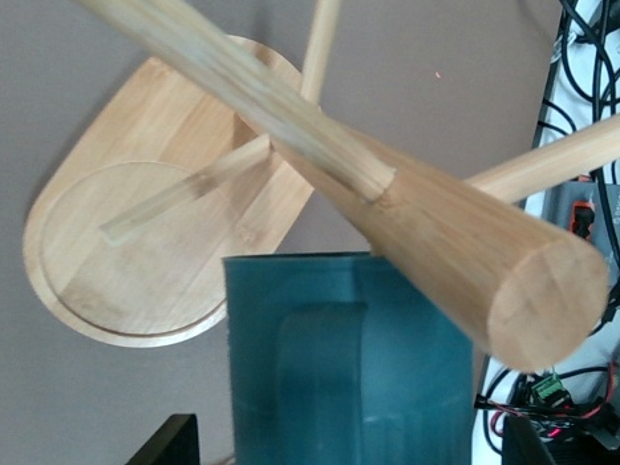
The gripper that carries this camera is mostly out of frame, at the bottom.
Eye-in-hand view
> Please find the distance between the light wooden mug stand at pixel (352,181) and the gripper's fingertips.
about 9.4 centimetres
